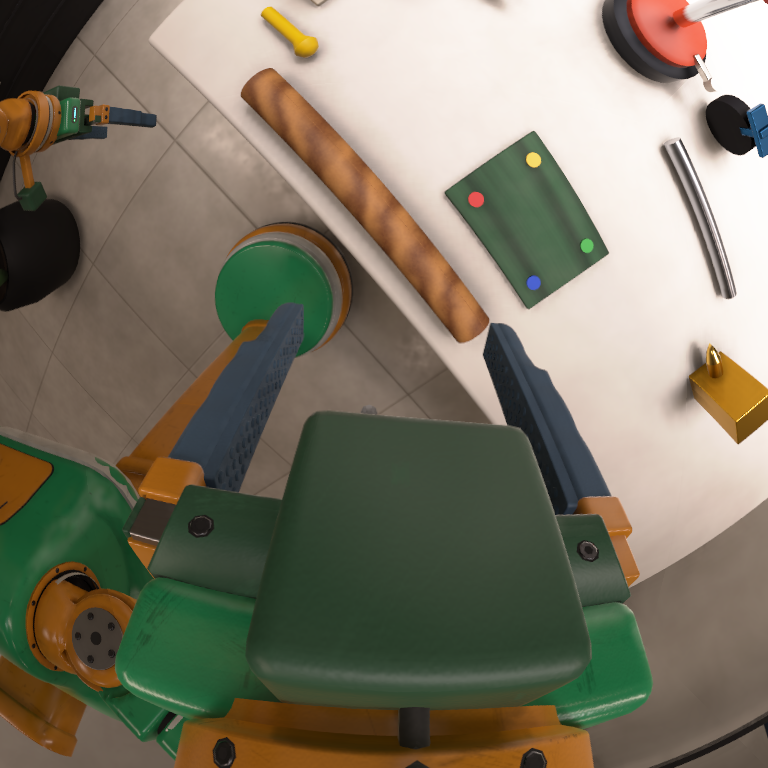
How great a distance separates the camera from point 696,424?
47.5 centimetres

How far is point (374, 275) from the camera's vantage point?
0.41 meters

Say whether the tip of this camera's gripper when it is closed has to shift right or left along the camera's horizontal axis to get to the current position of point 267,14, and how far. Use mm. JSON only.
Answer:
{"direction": "left", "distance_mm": 125}

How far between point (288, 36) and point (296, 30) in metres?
0.01

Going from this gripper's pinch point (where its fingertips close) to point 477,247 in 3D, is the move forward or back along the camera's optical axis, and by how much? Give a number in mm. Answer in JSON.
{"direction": "forward", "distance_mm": 219}

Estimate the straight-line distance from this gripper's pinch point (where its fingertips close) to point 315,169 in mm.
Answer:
248

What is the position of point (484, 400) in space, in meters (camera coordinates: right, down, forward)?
(0.127, 0.021, 0.477)

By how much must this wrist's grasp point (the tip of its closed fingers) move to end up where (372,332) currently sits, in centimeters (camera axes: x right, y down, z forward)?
(-4.3, -14.5, 108.8)

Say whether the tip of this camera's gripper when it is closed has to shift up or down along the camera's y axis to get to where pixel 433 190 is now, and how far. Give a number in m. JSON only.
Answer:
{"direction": "up", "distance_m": 0.174}

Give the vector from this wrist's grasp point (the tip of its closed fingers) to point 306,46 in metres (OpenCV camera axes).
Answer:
(-0.080, -0.303, 0.100)

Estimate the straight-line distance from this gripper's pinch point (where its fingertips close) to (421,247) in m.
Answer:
0.22

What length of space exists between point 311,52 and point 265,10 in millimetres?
81

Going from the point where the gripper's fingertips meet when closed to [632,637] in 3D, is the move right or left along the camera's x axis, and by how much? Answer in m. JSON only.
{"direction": "right", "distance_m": 0.034}

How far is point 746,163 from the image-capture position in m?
0.28

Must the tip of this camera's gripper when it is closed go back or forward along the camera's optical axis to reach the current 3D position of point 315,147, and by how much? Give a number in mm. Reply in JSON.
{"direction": "forward", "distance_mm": 139}

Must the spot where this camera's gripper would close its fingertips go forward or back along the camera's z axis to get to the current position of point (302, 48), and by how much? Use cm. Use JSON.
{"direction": "forward", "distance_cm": 10.2}

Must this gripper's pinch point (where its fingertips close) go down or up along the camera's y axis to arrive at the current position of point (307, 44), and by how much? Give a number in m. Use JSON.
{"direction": "up", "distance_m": 0.305}

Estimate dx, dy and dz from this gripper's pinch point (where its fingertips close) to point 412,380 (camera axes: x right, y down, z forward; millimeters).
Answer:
(94, 12, 1166)

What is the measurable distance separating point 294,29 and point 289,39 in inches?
0.49

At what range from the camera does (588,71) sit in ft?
0.89
